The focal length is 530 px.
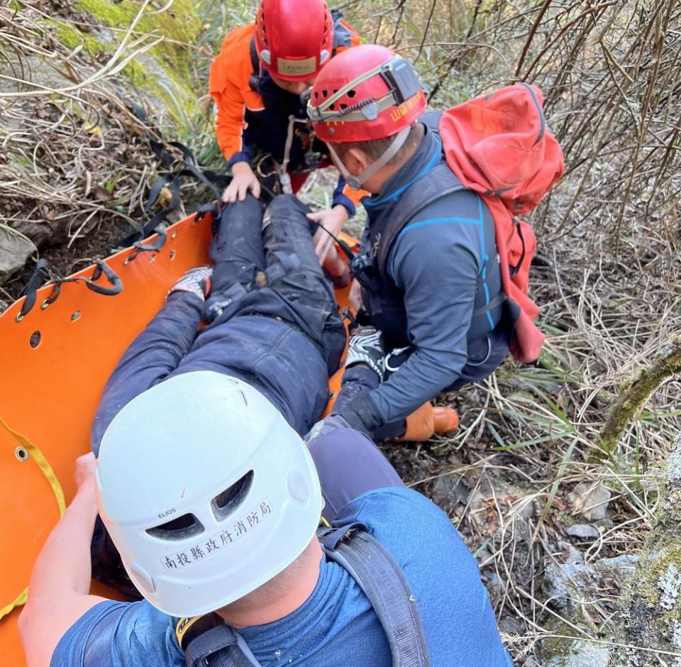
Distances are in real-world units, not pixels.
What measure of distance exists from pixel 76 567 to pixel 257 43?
7.52 ft

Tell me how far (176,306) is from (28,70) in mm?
1436

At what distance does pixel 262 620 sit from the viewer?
91 centimetres

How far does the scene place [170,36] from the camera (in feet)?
12.9

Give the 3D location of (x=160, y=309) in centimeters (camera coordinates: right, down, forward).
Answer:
(-86, -11, 256)

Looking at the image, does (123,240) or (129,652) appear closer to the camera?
(129,652)

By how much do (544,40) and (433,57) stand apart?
1388 millimetres

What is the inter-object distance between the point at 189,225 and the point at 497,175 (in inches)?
62.5

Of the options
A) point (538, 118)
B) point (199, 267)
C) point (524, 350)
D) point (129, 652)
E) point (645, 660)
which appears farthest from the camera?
point (199, 267)

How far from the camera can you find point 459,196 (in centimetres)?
187

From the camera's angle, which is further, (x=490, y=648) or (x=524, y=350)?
(x=524, y=350)

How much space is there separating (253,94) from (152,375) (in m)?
1.64

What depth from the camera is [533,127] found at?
1899 mm

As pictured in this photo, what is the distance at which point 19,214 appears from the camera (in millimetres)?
2258

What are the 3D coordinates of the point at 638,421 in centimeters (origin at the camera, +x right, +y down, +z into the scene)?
(129, 38, 231)

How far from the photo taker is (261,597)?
2.97ft

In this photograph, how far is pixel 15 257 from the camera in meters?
2.19

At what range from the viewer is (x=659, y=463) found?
211cm

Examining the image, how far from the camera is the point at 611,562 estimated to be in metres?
1.84

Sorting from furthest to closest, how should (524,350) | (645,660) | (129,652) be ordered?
1. (524,350)
2. (645,660)
3. (129,652)

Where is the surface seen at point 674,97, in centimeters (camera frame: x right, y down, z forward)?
(167, -118, 267)

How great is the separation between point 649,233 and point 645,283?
0.31 meters

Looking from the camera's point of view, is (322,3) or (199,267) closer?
(322,3)
